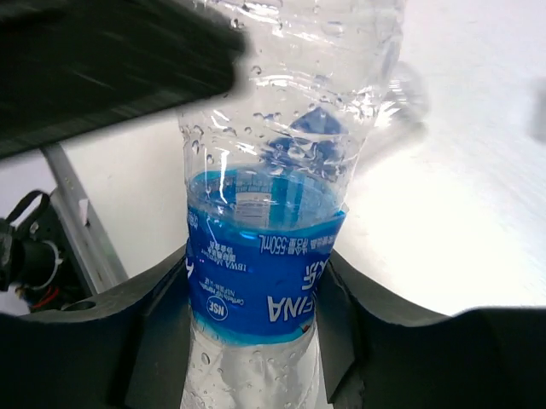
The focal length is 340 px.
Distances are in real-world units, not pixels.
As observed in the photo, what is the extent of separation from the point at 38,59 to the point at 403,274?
0.320 metres

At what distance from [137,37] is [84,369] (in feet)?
0.202

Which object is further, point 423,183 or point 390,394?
point 423,183

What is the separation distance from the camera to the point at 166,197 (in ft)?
1.443

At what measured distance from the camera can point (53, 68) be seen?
68 mm

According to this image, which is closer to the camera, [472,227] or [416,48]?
[472,227]

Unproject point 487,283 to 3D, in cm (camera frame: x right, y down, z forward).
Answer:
(19.1, 6.6, 29.4)

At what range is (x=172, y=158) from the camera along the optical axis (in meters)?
0.454

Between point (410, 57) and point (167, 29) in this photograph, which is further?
point (410, 57)

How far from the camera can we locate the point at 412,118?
0.355m

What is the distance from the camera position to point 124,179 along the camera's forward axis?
0.473m

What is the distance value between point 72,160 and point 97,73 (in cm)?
53.4

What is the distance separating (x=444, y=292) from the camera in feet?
0.998

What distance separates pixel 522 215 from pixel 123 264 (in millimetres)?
448

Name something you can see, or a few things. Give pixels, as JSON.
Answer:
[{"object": "held bottle", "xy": [260, 196]}]

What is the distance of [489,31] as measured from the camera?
1.149 ft

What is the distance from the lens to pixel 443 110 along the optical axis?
34.6 centimetres

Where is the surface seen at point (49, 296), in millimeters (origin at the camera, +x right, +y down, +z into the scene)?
(-307, 120, 455)
